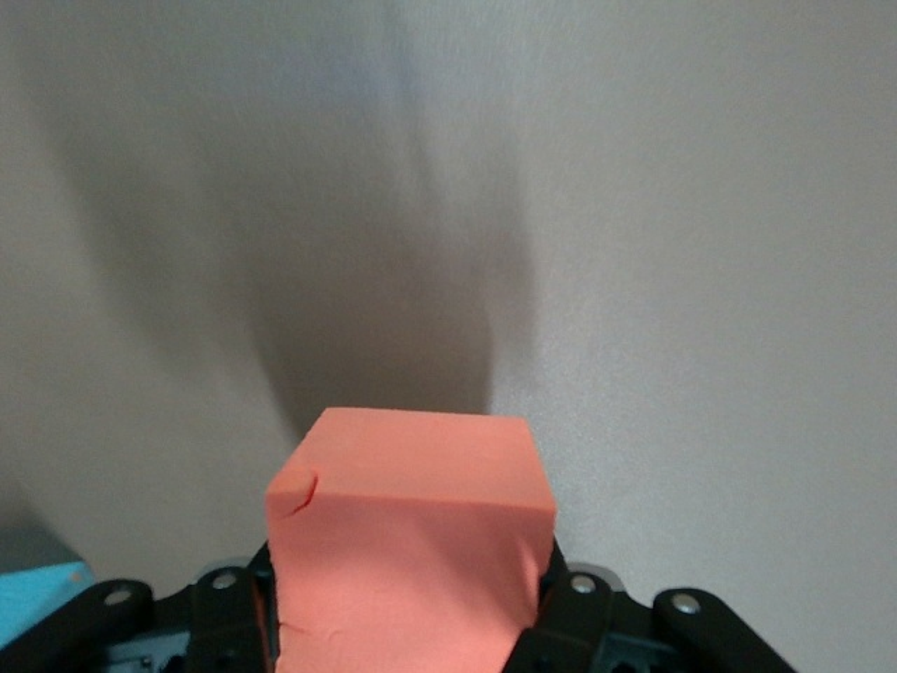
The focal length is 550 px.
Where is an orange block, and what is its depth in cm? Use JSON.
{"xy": [412, 518], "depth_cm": 11.4}
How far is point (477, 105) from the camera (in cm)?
17.3
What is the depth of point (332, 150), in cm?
17.6
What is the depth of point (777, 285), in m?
0.191
